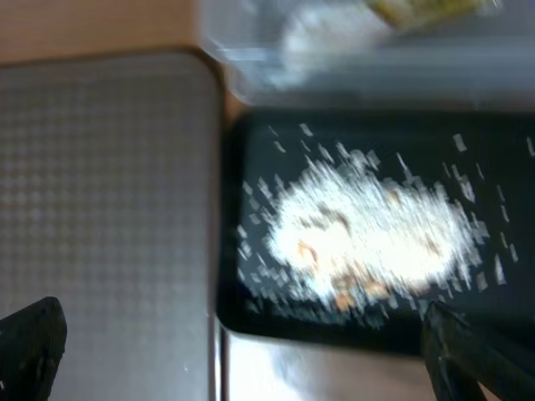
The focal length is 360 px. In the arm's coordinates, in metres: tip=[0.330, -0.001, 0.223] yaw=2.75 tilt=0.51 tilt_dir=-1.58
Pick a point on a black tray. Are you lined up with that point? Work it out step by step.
Black tray: at (411, 134)
Where the gripper would land: (292, 248)
Error right in the image ≈ 0.099 m
Error up in the image ≈ 0.096 m
Image right, in the arm's axes = (cos(yaw), sin(yaw)) = (cos(2.75), sin(2.75)) = (-0.924, 0.382)
Image up, in the arm's axes = (-sin(yaw), cos(yaw)) = (-0.382, -0.924)
Move = error right × image right + error up × image up = 0.099 × (-0.924, 0.382) + 0.096 × (-0.382, -0.924) = (-0.128, -0.051) m
New position = tip + move = (0.330, -0.001) + (-0.128, -0.051) = (0.202, -0.052) m
Distance to move = √((-0.128)² + (-0.051)²) = 0.138 m
Lined up (within 0.02 m)? 0.138 ≥ 0.02, so no
